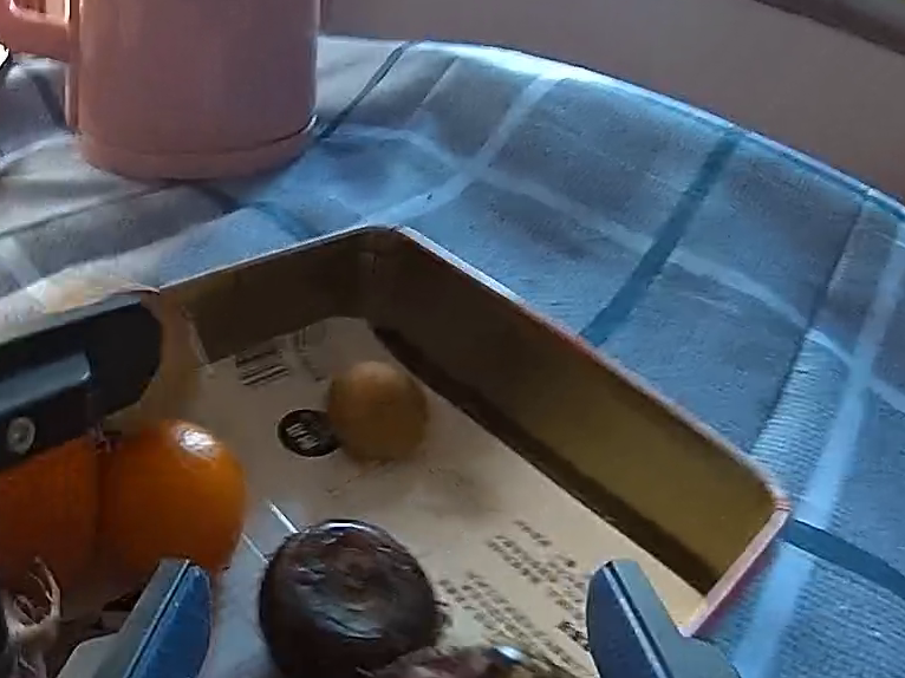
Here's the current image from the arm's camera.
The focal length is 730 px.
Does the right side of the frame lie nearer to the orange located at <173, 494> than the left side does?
no
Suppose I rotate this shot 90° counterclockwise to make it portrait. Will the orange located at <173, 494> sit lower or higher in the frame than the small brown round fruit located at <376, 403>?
lower
